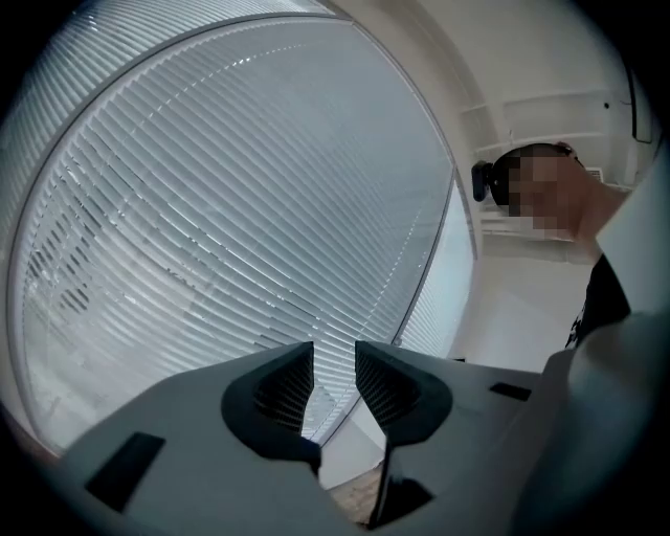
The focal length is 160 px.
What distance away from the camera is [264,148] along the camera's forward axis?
0.231 m

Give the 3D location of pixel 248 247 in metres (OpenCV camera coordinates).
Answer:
(-0.148, -0.033, 0.247)

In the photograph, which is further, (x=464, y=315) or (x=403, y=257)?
(x=464, y=315)

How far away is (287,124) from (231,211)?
0.683 ft

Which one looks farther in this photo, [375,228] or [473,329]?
[473,329]

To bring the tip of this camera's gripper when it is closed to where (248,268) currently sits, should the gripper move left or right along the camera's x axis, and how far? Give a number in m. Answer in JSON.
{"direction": "left", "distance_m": 0.158}

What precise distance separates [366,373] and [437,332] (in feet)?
3.042

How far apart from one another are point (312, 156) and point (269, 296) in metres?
0.292

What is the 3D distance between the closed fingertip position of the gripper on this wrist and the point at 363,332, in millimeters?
356

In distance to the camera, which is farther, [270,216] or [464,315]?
[464,315]

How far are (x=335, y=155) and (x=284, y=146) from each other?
0.117 m

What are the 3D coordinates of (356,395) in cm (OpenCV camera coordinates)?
(7.0, 44.2, 45.4)

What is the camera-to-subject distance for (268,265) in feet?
0.886

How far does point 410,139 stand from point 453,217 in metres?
0.487

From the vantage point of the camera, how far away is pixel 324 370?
371 mm

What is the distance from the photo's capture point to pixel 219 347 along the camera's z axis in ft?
0.760

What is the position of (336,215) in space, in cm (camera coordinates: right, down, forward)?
(0.1, -11.3, 33.4)

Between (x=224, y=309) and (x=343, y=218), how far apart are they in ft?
0.982

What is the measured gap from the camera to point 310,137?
0.272 m

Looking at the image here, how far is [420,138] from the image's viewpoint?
49.6 centimetres

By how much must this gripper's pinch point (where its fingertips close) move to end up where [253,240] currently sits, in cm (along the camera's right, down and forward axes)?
(-14.8, -9.9, 14.0)

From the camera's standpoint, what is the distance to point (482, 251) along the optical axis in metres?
1.297

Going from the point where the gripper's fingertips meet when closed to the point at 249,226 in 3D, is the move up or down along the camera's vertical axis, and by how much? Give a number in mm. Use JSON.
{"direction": "up", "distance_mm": 122}

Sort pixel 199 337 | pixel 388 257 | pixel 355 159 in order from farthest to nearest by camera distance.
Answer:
pixel 388 257 > pixel 355 159 > pixel 199 337

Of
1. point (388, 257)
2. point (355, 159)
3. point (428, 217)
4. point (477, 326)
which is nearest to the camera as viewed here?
point (355, 159)

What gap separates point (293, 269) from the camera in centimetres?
29.8

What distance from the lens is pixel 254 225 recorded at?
0.247 m
